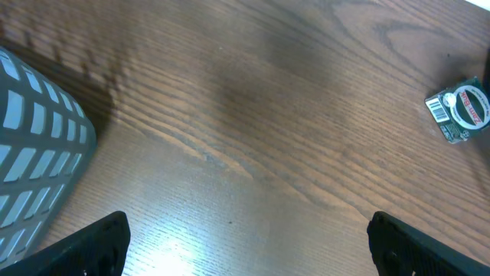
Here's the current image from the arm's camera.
(1) Suppose someone pokes the grey basket at column 48, row 142 so it slides left in the picture; does it go away from the centre or toward the centre of the frame?
Solution: Away from the centre
(2) Suppose the grey basket at column 48, row 142 gets nudged to the right in the picture; would it end up more centred?
Solution: Yes
